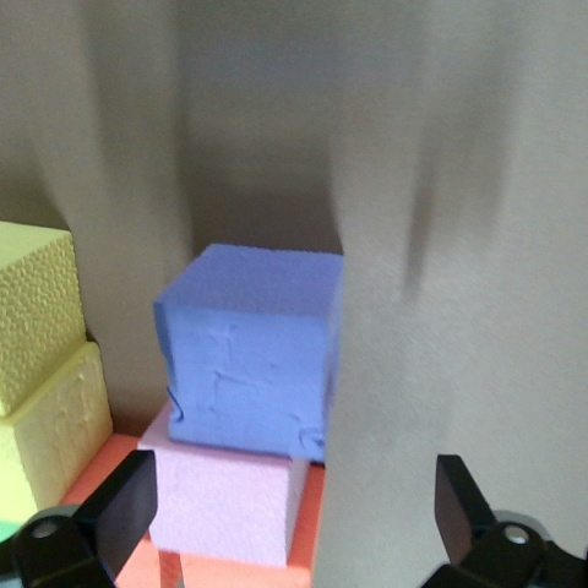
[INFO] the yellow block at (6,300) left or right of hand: Left.
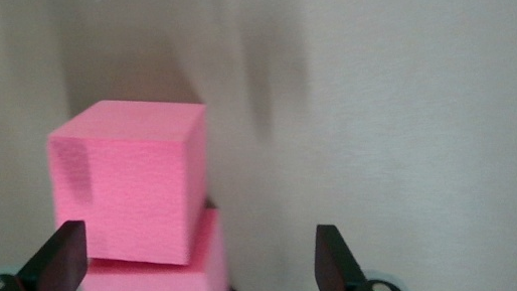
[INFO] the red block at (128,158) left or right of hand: Left.
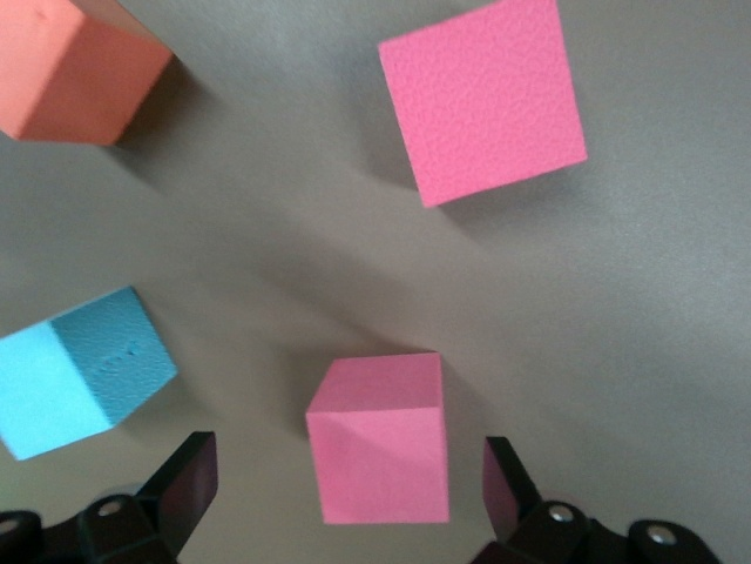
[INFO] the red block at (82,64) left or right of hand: Left.
